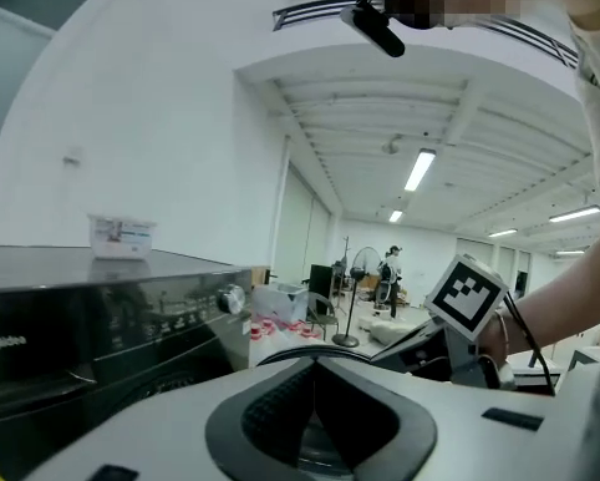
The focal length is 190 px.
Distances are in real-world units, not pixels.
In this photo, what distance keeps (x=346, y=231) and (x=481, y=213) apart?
147.23 inches

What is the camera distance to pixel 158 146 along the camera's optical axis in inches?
37.18

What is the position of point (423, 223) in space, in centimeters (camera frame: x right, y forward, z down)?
(354.3, 476.5, -55.5)

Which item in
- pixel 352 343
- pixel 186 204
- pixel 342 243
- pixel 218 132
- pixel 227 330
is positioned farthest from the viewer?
pixel 342 243

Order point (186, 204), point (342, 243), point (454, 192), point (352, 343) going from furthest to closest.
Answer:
1. point (342, 243)
2. point (454, 192)
3. point (352, 343)
4. point (186, 204)

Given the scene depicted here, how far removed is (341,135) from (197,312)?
285.0 centimetres

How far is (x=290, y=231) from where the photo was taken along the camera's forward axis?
3.327 meters

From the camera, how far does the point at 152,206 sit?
38.32 inches

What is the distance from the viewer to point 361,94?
1691 mm

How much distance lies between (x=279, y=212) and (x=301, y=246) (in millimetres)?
1604

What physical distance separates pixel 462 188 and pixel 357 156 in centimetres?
217.2

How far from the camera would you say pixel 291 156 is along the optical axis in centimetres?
293.9

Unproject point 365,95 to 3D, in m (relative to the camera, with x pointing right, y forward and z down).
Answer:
(0.668, 1.694, -1.569)

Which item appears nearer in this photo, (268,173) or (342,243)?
(268,173)

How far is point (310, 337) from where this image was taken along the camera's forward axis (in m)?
1.136

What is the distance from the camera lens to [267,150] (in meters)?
2.052

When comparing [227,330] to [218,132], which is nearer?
[227,330]

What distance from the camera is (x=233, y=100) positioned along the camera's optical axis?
1.435 m

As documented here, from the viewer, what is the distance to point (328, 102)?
1918 mm

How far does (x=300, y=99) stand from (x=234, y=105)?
0.878m

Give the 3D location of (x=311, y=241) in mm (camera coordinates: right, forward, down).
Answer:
(286, 4534, 12)

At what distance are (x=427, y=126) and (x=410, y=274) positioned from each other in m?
4.125

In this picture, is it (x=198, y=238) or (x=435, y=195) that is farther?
(x=435, y=195)
